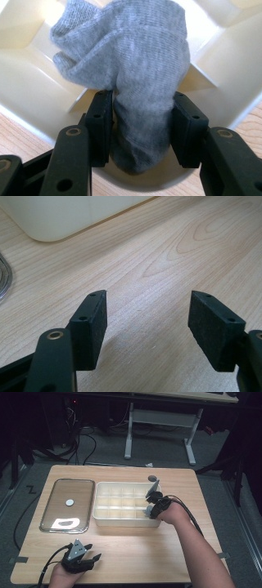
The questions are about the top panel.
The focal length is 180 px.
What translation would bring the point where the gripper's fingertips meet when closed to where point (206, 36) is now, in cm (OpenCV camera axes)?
(5.5, -5.5, 3.0)

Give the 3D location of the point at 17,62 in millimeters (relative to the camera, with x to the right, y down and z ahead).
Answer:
(-71, -22, 108)

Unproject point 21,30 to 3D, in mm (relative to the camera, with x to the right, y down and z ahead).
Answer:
(-73, -45, 114)

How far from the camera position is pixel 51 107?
0.313 ft

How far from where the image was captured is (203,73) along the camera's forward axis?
0.100 meters

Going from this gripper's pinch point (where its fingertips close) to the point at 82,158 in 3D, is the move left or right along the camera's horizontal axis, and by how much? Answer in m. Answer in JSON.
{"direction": "left", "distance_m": 0.020}

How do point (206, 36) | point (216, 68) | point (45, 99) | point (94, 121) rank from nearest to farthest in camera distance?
point (94, 121)
point (45, 99)
point (216, 68)
point (206, 36)

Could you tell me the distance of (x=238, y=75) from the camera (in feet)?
0.308

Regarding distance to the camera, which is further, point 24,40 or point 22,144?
point 22,144

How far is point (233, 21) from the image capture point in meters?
0.137

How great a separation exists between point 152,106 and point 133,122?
1.2 cm

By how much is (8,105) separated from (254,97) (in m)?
0.102

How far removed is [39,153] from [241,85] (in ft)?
0.538

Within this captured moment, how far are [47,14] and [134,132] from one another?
111 millimetres

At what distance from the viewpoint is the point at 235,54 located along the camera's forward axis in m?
0.110

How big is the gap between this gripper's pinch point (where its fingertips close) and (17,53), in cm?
9.0

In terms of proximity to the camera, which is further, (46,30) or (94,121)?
(46,30)

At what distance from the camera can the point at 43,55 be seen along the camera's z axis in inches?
5.38

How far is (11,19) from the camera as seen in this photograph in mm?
99

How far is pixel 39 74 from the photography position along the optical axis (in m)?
0.118

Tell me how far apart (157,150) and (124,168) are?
0.059 feet

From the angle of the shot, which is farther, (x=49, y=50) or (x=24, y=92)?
(x=49, y=50)

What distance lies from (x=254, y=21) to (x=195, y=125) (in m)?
0.089

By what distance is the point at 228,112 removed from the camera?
8.3 centimetres

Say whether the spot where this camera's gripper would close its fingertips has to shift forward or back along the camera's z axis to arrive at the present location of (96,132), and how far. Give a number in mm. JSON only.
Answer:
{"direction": "back", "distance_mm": 42}

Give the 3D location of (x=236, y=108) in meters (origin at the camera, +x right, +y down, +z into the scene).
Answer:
(0.047, 0.005, 0.081)

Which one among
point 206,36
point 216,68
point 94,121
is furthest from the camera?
point 206,36
